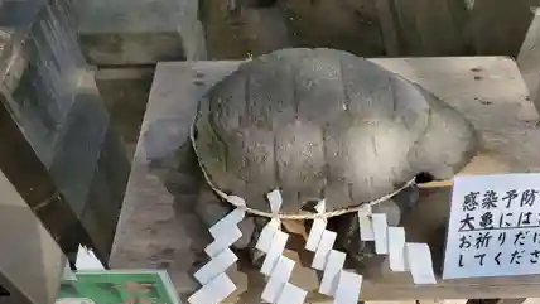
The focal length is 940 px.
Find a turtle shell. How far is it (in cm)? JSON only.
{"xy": [324, 131], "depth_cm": 144.1}
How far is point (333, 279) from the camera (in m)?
1.43
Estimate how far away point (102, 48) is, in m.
1.90
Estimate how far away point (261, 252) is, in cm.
143.4
